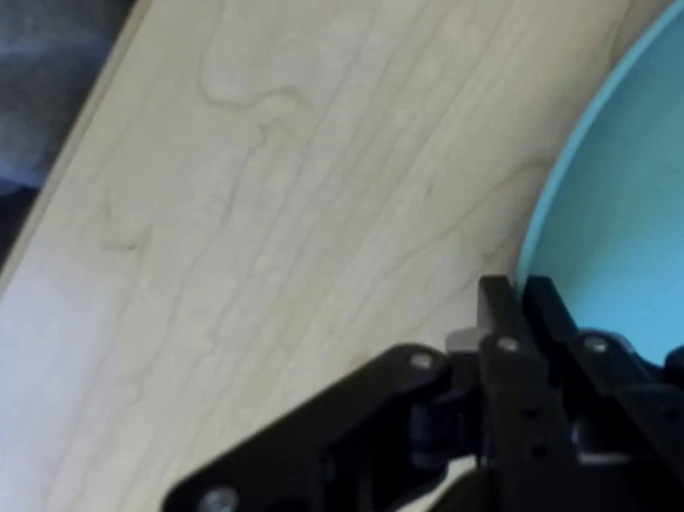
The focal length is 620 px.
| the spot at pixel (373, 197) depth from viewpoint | 166 mm |
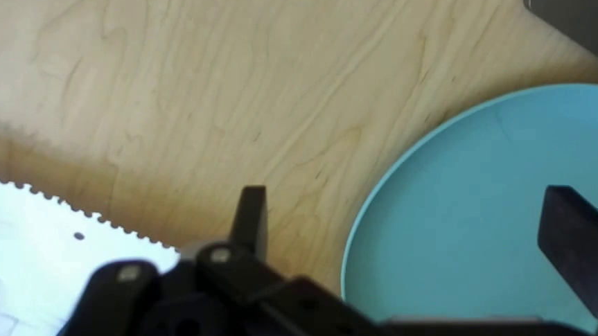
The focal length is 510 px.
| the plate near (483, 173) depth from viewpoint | 339 mm |
